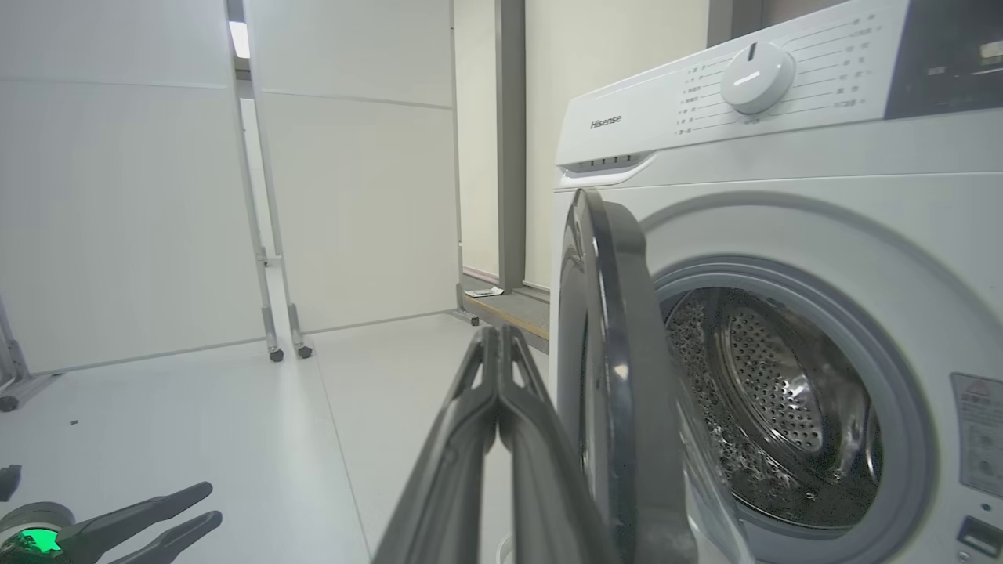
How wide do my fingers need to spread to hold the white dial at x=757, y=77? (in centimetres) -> 5.7 cm or so.
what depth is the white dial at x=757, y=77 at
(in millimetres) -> Close to 342 mm.
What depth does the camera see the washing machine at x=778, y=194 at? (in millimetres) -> Around 343 mm.
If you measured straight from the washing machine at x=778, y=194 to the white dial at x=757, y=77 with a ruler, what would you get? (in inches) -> It's about 4.3 in.
